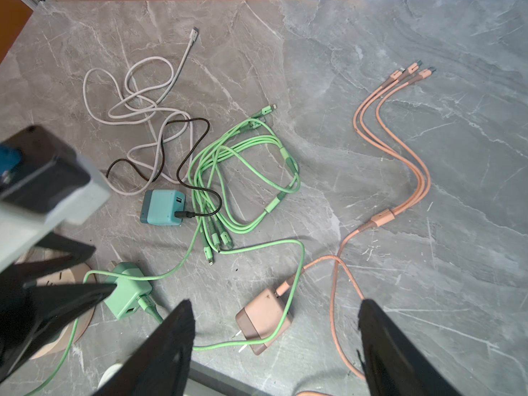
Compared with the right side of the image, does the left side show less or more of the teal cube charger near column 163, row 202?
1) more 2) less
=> 1) more
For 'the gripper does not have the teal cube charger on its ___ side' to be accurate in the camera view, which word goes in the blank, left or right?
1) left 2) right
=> 2) right
